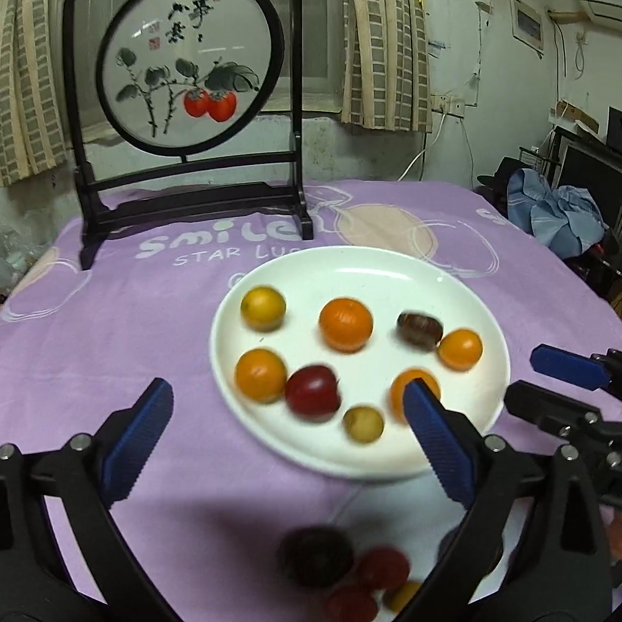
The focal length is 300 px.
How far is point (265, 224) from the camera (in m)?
0.439
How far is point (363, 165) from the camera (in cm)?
104.4
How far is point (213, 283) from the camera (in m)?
0.327
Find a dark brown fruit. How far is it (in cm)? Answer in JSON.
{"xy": [419, 329], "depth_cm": 23.0}
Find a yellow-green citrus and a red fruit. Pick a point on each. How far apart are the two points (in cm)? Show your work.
Yellow-green citrus: pixel (263, 307), depth ≈ 24.9 cm
Red fruit: pixel (312, 393), depth ≈ 17.9 cm
Gap across the image ≈ 6.1 cm
Depth gap = 24.9 - 17.9 = 7.0 cm
Distance = √(gap across the image² + depth gap²) = √(6.1² + 7.0²) = 9.3 cm
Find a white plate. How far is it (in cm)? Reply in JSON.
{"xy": [360, 264], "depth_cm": 32.7}
